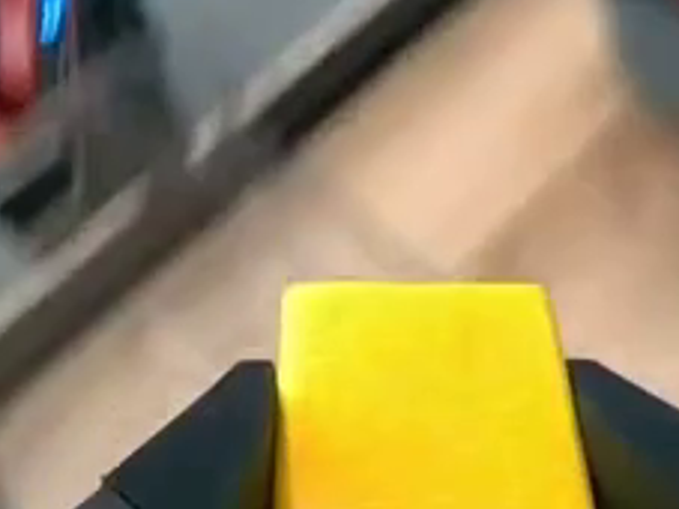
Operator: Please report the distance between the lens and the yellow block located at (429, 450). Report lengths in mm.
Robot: 96mm
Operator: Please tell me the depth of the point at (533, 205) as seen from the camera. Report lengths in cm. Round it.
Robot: 37cm
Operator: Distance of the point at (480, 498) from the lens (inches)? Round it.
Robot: 4in
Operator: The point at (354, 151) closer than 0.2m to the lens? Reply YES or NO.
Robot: NO
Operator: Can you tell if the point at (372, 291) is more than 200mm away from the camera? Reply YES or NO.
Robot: NO
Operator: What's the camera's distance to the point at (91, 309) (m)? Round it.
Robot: 0.40m
